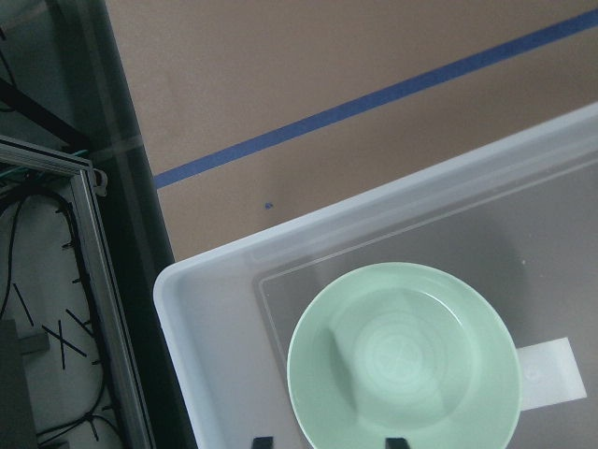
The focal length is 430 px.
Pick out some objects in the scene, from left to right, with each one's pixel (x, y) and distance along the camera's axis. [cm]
- light green plate: [413, 353], 27.1 cm
- white plastic bin: [514, 218], 26.3 cm
- blue tape strip: [567, 28], 26.2 cm

